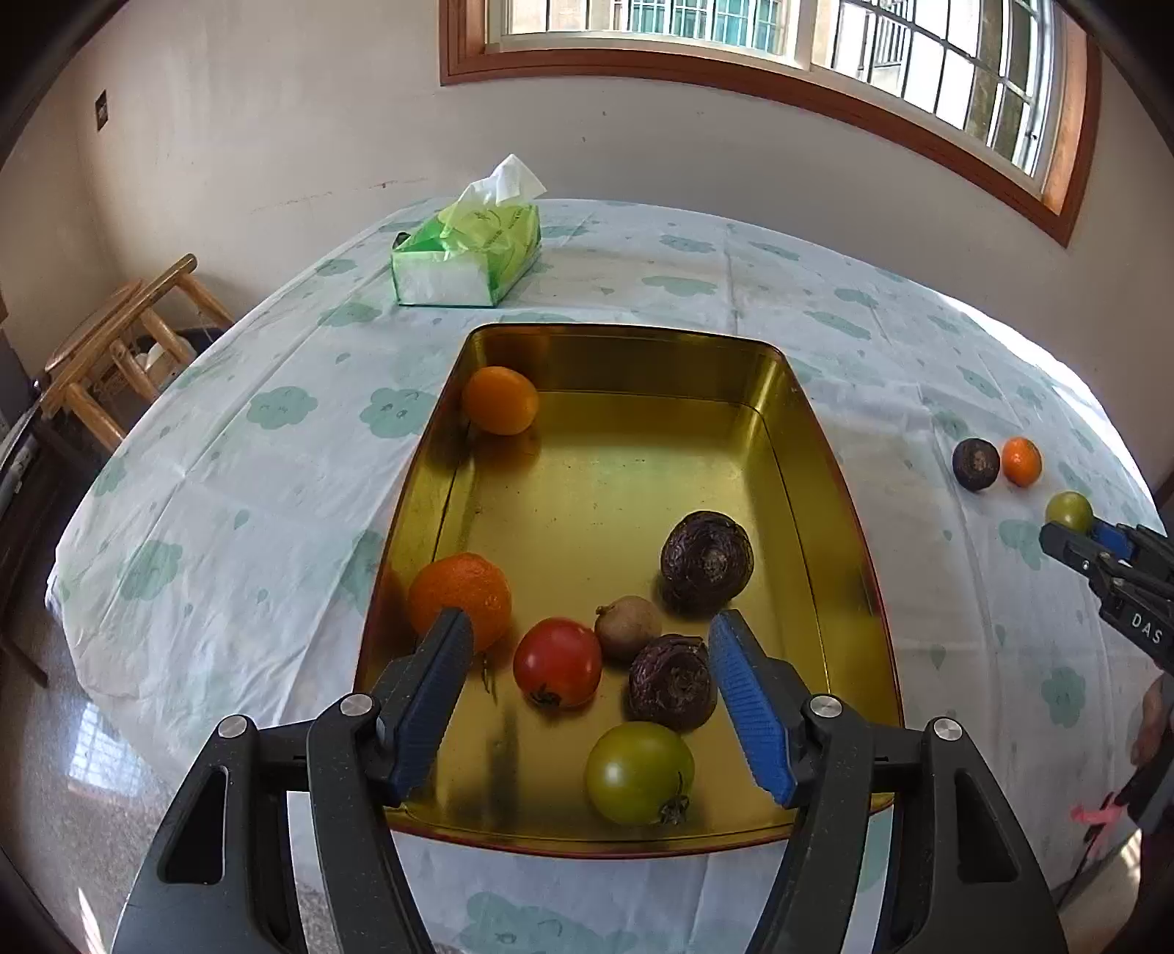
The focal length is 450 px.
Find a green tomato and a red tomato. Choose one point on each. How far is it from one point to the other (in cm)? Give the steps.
Green tomato: pixel (640, 773), depth ≈ 11.5 cm
Red tomato: pixel (558, 663), depth ≈ 14.3 cm
Difference in the image plane ≈ 3.7 cm
Depth difference = 14.3 - 11.5 = 2.8 cm
Straight-line distance = √(difference in the image plane² + depth difference²) = √(3.7² + 2.8²) = 4.6 cm
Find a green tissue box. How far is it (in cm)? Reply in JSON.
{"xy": [469, 257], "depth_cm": 30.2}
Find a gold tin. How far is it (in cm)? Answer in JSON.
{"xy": [829, 470], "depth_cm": 17.5}
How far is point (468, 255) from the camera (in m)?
0.301
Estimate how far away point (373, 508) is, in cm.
21.0
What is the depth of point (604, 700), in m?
0.160
